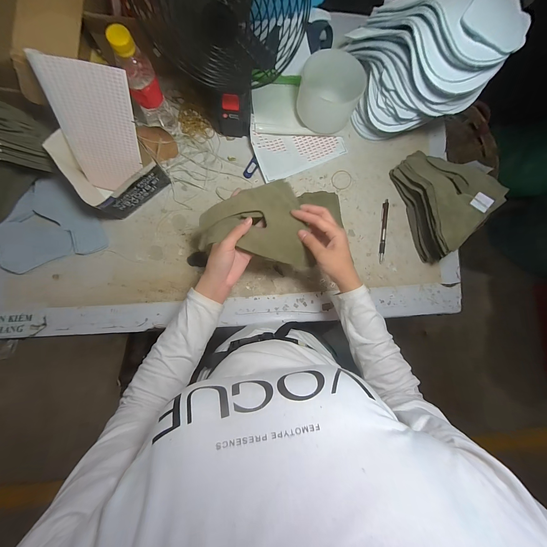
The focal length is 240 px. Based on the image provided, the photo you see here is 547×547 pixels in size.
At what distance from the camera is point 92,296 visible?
1.578 ft

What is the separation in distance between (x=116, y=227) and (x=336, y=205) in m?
0.462

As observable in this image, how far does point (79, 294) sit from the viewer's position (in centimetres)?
47.9

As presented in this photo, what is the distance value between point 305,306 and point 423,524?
387mm

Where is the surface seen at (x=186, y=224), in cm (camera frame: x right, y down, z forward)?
(-18.5, -10.4, 50.3)

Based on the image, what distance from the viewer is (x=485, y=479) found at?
0.164m

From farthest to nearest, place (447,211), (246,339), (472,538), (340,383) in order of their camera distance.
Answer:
(447,211) → (246,339) → (340,383) → (472,538)

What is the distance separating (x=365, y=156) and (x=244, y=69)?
1.021 ft

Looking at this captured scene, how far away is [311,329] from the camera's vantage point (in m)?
0.748

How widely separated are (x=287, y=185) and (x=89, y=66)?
325 millimetres

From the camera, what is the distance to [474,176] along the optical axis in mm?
460

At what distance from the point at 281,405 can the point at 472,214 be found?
488 mm

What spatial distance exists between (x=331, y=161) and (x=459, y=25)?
0.262 m

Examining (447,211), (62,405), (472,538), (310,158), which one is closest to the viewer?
(472,538)

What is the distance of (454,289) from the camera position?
54.3 cm

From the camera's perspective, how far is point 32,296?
466 millimetres

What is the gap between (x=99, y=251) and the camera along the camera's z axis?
0.482 m

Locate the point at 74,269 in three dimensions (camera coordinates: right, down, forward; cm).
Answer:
(-40.1, -0.7, 47.6)

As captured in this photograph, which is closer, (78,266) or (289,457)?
(289,457)

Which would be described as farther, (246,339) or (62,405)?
(62,405)

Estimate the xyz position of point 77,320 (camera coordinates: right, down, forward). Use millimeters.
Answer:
(-394, 93, 473)

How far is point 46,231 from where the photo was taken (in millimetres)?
458

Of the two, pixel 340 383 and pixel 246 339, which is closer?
pixel 340 383
